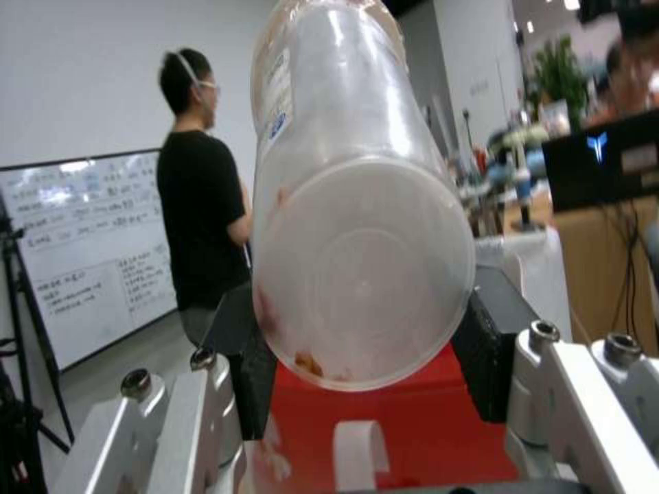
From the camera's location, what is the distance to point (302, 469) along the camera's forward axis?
25.6 centimetres

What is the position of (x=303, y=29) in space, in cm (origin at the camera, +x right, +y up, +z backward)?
(-0.9, 6.2, -12.6)

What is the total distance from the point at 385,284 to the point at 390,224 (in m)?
0.01

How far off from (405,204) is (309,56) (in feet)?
0.19

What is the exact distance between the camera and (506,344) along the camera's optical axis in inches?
3.19

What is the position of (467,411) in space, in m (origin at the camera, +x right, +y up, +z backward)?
(0.071, -0.063, -0.170)

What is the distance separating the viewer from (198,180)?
149.4cm

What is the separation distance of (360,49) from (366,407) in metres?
0.15

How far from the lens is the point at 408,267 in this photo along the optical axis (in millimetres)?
82

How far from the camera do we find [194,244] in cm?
153.3

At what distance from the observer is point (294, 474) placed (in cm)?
26.4

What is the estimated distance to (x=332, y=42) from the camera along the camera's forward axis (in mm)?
112

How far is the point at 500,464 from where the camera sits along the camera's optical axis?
170 mm

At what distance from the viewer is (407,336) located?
0.294 ft

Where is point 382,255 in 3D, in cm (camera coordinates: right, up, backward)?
(1.3, -0.1, -8.1)

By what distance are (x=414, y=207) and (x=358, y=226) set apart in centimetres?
1.4

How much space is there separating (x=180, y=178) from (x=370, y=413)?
1503mm
